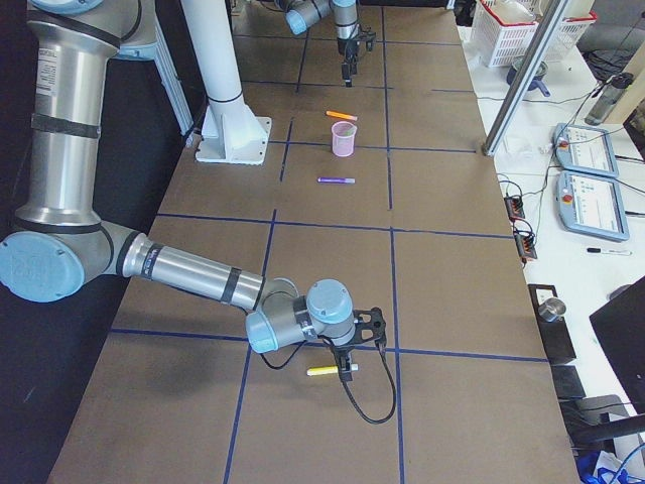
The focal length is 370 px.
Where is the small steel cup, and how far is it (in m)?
(551, 309), 1.080 m
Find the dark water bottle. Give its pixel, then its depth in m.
(612, 89), 1.632 m
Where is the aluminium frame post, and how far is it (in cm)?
(549, 16), 102.8 cm
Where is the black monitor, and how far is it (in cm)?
(619, 325), 91.0 cm
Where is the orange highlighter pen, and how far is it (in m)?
(350, 117), 1.571 m
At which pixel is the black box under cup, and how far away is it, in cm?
(555, 336), 106.7 cm
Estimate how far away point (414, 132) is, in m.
1.515
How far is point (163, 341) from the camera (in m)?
1.023
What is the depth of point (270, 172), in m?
1.386
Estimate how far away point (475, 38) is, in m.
2.074
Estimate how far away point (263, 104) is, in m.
1.625
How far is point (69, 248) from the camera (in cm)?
56.8
